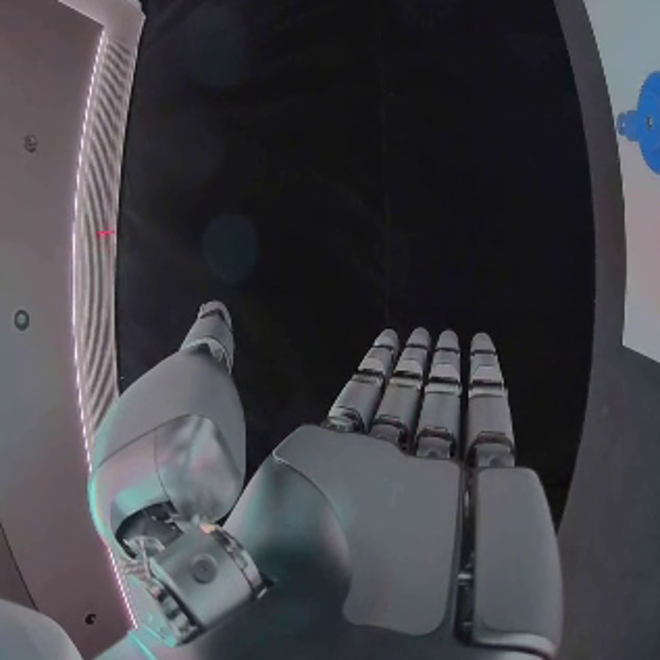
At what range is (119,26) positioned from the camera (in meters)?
0.96

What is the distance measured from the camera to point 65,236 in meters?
1.04

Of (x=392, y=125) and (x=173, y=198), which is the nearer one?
(x=392, y=125)

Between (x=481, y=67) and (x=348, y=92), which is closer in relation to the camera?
(x=481, y=67)

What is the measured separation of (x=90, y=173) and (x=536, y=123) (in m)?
1.88

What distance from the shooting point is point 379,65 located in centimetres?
54.7

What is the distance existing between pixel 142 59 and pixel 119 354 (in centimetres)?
136.5

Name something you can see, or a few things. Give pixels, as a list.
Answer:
- gear [656,113]

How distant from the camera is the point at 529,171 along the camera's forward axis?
18.04 inches

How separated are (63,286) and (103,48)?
116.6 cm

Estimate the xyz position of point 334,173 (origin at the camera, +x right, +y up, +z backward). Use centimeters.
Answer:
(1.3, 31.2, -65.6)

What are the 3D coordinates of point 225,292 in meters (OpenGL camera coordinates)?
(-0.347, 0.094, -0.894)

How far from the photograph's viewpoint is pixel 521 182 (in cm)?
47.1

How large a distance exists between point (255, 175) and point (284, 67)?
0.28 metres

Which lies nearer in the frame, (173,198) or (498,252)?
(498,252)

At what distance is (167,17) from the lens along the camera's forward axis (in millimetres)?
866

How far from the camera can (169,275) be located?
103.9 cm

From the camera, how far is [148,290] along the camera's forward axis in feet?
3.73
